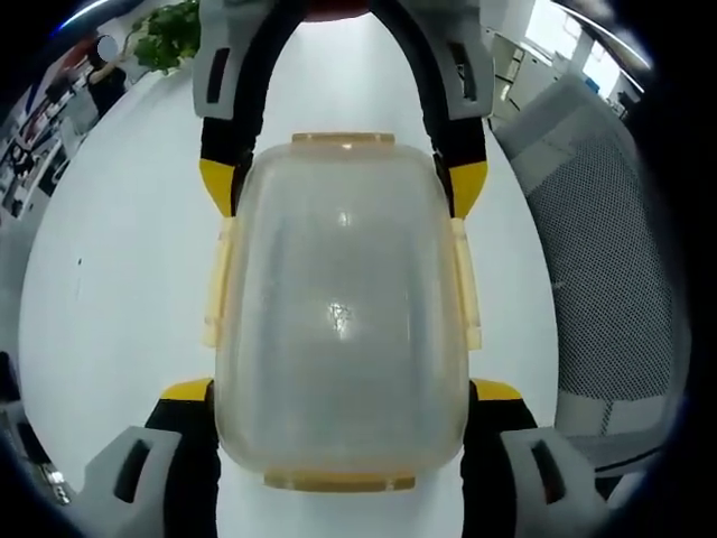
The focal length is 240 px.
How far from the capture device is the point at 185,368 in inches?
5.70

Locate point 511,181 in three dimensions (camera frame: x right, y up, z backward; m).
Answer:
(0.188, 0.105, -0.215)

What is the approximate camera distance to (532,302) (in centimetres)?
16.7

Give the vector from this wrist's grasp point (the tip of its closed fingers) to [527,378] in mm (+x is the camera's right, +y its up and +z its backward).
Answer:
(152, -40, -20)

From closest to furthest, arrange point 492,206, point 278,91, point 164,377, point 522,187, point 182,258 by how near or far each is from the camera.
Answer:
point 164,377, point 182,258, point 492,206, point 522,187, point 278,91

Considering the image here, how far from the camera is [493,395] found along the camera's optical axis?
8.0cm

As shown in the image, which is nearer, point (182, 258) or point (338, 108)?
point (182, 258)

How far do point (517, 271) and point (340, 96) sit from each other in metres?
0.297

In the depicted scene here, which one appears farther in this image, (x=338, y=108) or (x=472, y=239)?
(x=338, y=108)

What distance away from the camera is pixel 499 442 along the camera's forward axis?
0.052 m

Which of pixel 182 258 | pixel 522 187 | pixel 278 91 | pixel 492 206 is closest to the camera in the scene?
pixel 182 258

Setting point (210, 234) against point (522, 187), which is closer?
point (210, 234)

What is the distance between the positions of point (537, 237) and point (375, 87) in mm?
291

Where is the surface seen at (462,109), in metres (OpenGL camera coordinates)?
(0.047, 0.068, -0.074)

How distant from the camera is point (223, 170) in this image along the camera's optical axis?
102 mm

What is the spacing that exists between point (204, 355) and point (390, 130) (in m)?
0.285

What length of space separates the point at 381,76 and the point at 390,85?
3.7 cm

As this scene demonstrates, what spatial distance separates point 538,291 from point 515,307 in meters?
0.036

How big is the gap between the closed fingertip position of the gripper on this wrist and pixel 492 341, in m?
0.118

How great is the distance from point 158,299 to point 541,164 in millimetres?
448

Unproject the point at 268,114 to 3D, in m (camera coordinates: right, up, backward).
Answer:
(-0.105, 0.200, -0.243)

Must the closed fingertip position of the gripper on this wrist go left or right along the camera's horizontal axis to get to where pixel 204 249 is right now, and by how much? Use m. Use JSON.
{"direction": "left", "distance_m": 0.125}

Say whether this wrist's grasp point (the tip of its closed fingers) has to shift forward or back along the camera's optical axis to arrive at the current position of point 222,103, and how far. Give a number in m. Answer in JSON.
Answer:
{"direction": "back", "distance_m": 0.050}

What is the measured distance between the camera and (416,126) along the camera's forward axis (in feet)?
0.777

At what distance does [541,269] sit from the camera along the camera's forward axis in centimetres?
17.8

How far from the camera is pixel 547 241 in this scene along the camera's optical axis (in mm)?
209

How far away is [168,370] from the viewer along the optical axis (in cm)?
14.3
